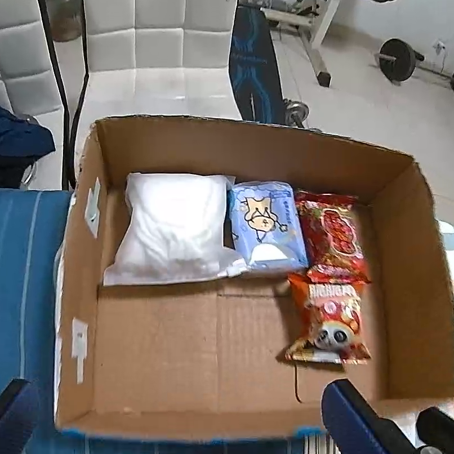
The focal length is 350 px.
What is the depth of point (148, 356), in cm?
31.7
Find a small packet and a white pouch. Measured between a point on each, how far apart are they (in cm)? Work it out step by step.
Small packet: at (331, 307), depth ≈ 29.6 cm
White pouch: at (174, 236), depth ≈ 29.8 cm
Difference in the image plane ≈ 15.7 cm
Depth difference = 29.8 - 29.6 = 0.2 cm
Total distance = sqrt(difference in the image plane^2 + depth difference^2) = sqrt(15.7^2 + 0.2^2) = 15.7 cm
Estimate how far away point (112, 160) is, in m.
0.321
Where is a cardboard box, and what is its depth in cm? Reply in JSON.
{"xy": [177, 361], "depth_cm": 31.8}
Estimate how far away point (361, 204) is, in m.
0.372
